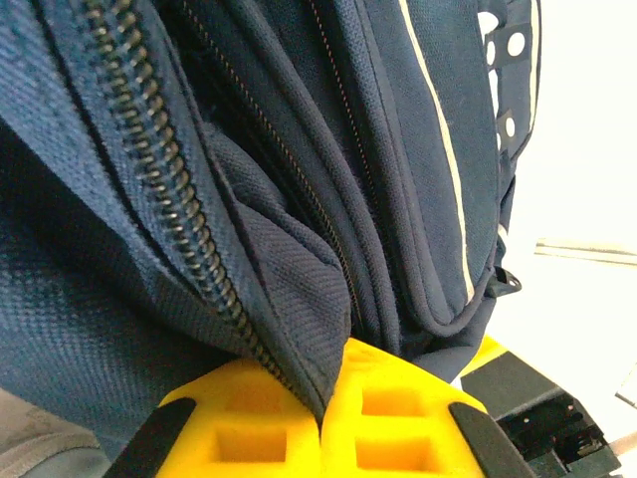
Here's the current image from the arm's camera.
Operator: Looking at this photo, is the surface at <610, 414> or the surface at <385, 159> farther from where the picture was taken?
A) the surface at <385, 159>
B) the surface at <610, 414>
Robot: B)
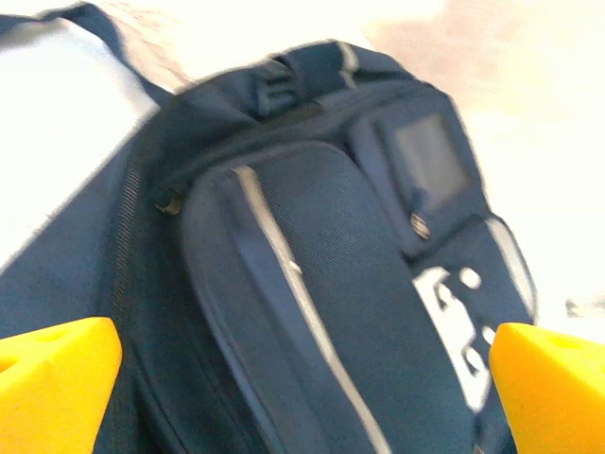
Operator: Looking at this photo, is the surface at <561, 401> or the surface at <569, 209> farther from where the picture was taken?
A) the surface at <561, 401>
B) the surface at <569, 209>
Robot: B)
